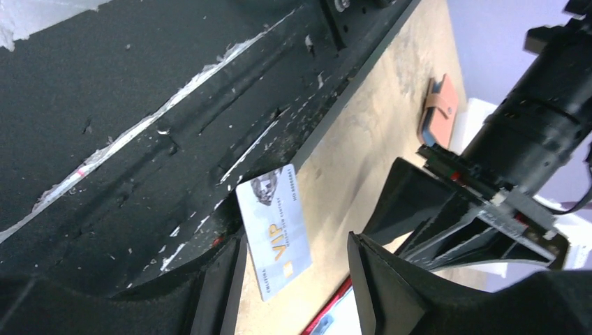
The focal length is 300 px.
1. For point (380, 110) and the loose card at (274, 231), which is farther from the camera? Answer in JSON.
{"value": "point (380, 110)"}
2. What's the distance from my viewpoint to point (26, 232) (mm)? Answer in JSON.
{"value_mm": 113}
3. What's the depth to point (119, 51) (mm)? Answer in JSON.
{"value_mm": 134}
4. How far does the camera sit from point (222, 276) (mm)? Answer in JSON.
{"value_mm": 100}
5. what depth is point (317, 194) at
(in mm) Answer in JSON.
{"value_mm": 253}
